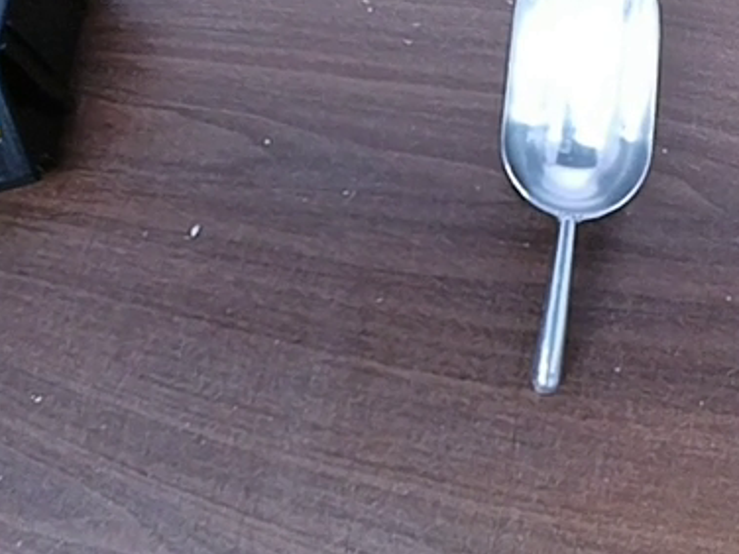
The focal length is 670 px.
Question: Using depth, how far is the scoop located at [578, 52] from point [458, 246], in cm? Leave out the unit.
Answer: 9.3

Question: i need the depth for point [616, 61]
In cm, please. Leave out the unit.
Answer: 22.7

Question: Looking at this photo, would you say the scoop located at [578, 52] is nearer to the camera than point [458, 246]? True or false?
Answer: True

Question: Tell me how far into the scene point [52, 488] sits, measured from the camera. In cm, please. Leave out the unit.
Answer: 27.7

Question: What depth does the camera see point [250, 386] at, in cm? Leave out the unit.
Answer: 27.3

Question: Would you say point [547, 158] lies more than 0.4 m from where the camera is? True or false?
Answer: False

